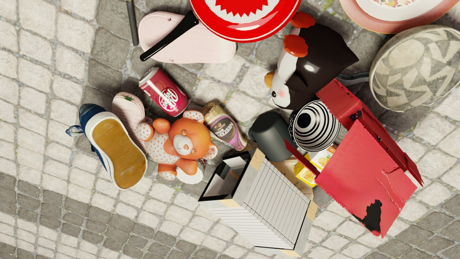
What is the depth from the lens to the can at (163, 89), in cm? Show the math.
Edge pixels: (145, 73), (183, 111)
True span across the line of sight ≈ 12.6 cm
Span in pixels = √((183 - 145)² + (111 - 73)²) = 54 px
Focal length ≈ 330 px
Depth = focal length × true span / span in pixels = 330 × 12.6 / 54 = 77.0 cm
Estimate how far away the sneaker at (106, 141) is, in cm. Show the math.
Edge pixels: (79, 109), (142, 177)
True span across the line of sight ≈ 23.4 cm
Span in pixels = √((142 - 79)² + (177 - 109)²) = 93 px
Depth = focal length × true span / span in pixels = 330 × 23.4 / 93 = 83.0 cm
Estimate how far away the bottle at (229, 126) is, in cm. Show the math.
Edge pixels: (204, 105), (246, 150)
True span across the line of sight ≈ 15.2 cm
Span in pixels = √((246 - 204)² + (150 - 105)²) = 62 px
Depth = focal length × true span / span in pixels = 330 × 15.2 / 62 = 80.9 cm
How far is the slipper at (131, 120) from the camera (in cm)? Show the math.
Edge pixels: (111, 106), (146, 153)
True span across the line of sight ≈ 14.9 cm
Span in pixels = √((146 - 111)² + (153 - 106)²) = 59 px
Depth = focal length × true span / span in pixels = 330 × 14.9 / 59 = 83.3 cm
